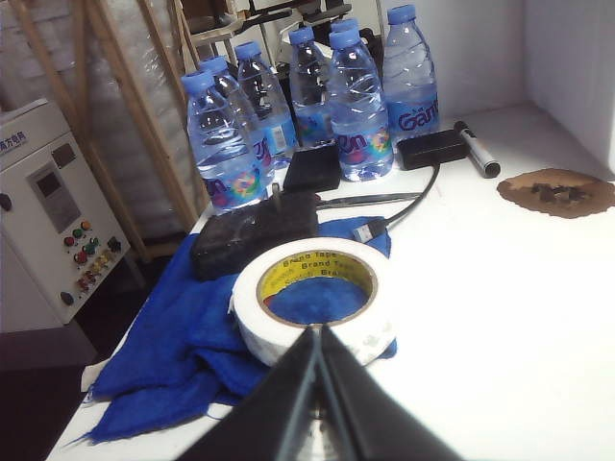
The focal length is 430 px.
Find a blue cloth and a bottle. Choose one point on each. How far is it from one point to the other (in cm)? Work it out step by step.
Blue cloth: at (184, 359), depth ≈ 31.9 cm
Bottle: at (359, 120), depth ≈ 48.8 cm
Difference in the image plane ≈ 26.1 cm
Depth difference = 48.8 - 31.9 = 16.9 cm
Total distance = √(difference in the image plane² + depth difference²) = √(26.1² + 16.9²) = 31.1 cm
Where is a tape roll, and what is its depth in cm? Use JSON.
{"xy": [366, 331], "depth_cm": 27.3}
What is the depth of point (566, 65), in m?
0.48
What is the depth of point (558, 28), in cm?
48.5
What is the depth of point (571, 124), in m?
0.50
